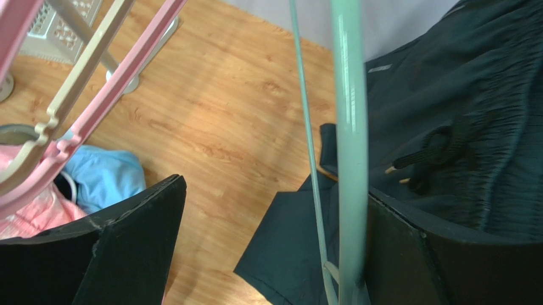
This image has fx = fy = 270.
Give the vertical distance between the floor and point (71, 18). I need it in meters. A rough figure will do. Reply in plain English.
It's 0.21 m up.

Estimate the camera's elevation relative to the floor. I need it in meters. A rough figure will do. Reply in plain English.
It's 0.55 m up.

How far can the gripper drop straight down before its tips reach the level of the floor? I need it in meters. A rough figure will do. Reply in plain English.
The drop is 0.40 m.

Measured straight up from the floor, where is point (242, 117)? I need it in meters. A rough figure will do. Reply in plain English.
It's 0.00 m up.

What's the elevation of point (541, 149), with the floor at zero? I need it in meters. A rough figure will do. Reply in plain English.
It's 0.39 m up.

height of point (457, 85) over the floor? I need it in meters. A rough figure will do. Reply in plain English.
It's 0.31 m up.

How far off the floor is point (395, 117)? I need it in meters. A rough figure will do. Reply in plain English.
It's 0.21 m up.

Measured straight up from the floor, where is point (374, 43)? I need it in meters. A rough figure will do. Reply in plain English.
It's 0.07 m up.

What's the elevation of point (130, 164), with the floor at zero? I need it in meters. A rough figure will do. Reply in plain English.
Its height is 0.06 m.

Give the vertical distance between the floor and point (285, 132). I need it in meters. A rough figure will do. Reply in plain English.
Its height is 0.00 m.

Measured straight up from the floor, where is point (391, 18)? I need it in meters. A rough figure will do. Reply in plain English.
It's 0.14 m up.

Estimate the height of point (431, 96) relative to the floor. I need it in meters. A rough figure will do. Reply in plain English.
It's 0.28 m up.

